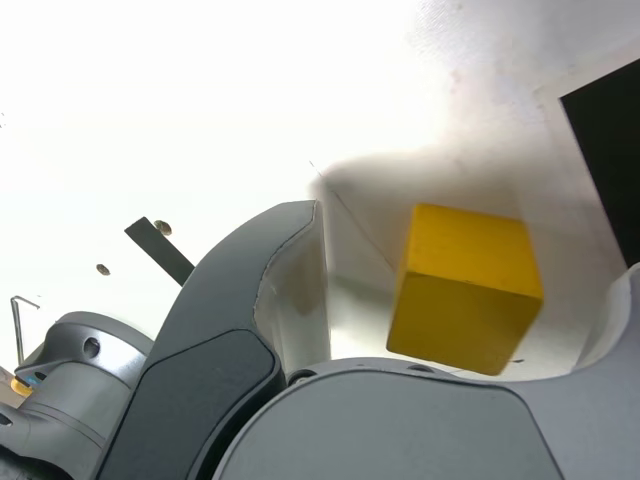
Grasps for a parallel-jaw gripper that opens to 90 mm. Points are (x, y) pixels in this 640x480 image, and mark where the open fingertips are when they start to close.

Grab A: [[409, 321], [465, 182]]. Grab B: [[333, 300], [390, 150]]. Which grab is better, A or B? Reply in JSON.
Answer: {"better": "A", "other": "slips"}

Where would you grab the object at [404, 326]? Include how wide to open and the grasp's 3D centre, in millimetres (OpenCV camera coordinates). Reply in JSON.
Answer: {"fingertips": [[378, 316], [451, 170]], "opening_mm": 76, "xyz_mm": [36, 6, 150]}

